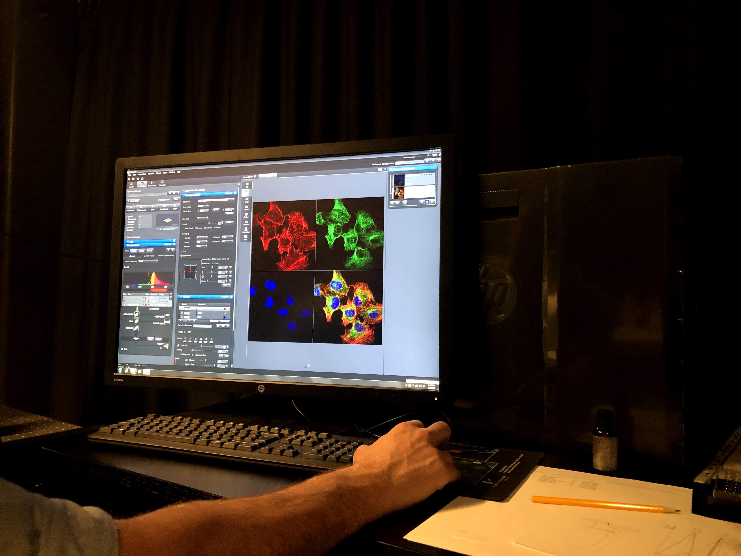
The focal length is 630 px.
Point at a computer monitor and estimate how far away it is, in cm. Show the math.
Location: (286, 269)
Opposite edges: (111, 278), (449, 263)
Size in pixels = sqrt((449 - 111)^2 + (278 - 263)^2) = 338 px
True size: about 60.7 cm
Depth = focal length * true size / size in pixels = 630 * 60.7 / 338 = 113.1 cm
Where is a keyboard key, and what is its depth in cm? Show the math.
Location: (164, 436)
Opposite edges: (137, 434), (194, 440)
Size in pixels = sqrt((194 - 137)^2 + (440 - 434)^2) = 57 px
True size: about 8.7 cm
Depth = focal length * true size / size in pixels = 630 * 8.7 / 57 = 96.2 cm
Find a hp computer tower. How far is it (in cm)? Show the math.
Location: (583, 303)
Opposite edges: (579, 165), (588, 445)
Size in pixels = sqrt((588 - 579)^2 + (445 - 165)^2) = 280 px
True size: about 43.3 cm
Depth = focal length * true size / size in pixels = 630 * 43.3 / 280 = 97.4 cm
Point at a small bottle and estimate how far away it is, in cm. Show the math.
Location: (605, 442)
Opposite edges: (605, 409), (605, 470)
Size in pixels = 470 - 409 = 61 px
True size: about 8.5 cm
Depth = focal length * true size / size in pixels = 630 * 8.5 / 61 = 87.8 cm
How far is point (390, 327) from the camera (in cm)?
104.4
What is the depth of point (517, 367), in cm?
101.2
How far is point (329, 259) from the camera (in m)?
1.103
